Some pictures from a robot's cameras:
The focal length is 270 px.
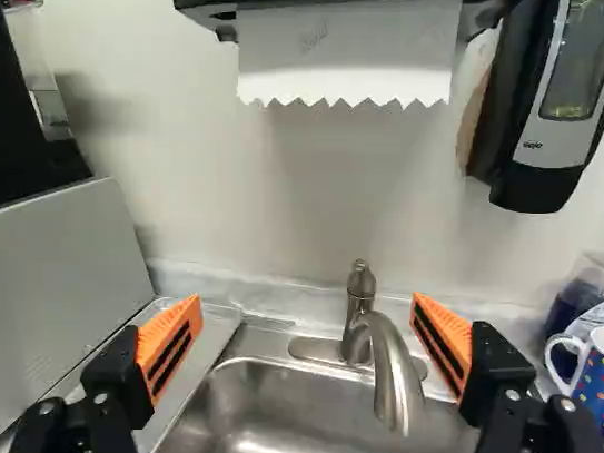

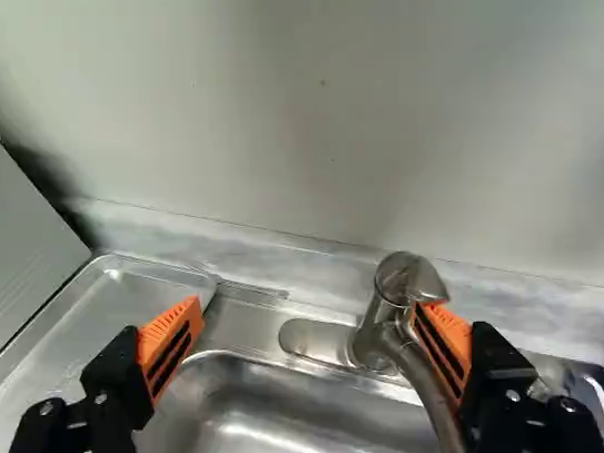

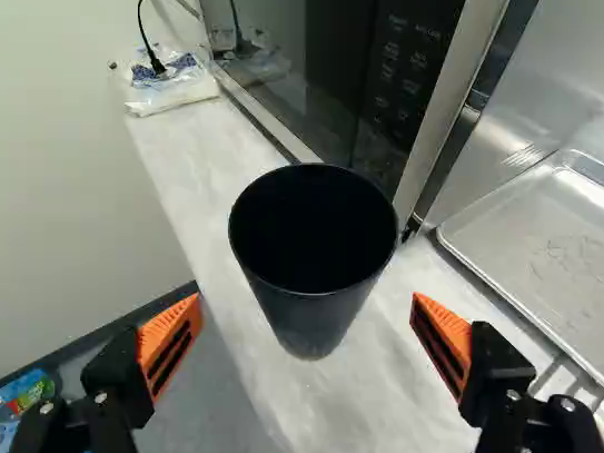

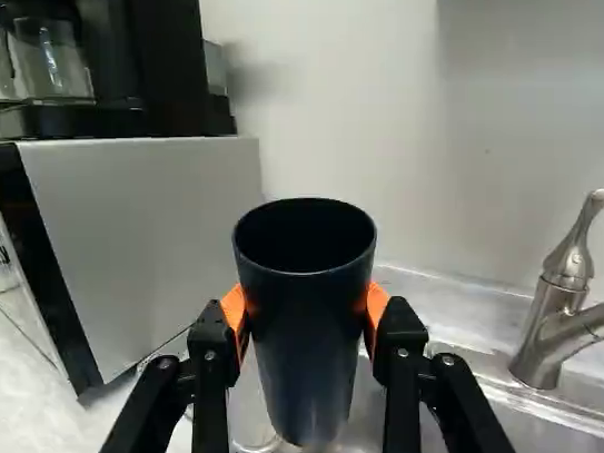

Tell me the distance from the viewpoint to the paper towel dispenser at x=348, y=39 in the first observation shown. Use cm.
Around 24.0 cm.
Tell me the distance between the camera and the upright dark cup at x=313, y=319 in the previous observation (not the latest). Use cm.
Around 14.4 cm.
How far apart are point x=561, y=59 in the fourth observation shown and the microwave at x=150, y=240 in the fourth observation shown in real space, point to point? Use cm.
Around 57.7 cm.
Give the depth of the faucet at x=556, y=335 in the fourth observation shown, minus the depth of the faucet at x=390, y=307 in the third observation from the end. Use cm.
4.6 cm.
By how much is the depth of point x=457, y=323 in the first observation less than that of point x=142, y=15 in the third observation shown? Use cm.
40.6 cm.
